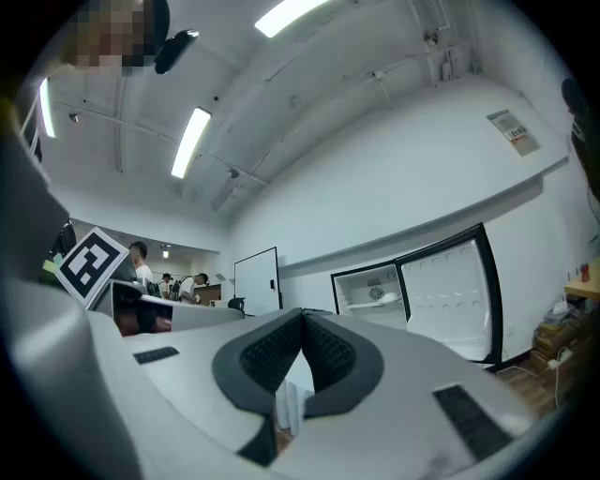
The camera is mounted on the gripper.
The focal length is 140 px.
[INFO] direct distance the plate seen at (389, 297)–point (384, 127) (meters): 1.7
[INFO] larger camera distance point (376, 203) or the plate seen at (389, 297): point (376, 203)
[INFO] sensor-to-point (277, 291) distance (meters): 1.6
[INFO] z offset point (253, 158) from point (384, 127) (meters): 0.9
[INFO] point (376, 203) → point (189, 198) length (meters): 3.8
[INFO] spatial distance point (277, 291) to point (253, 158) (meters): 2.1
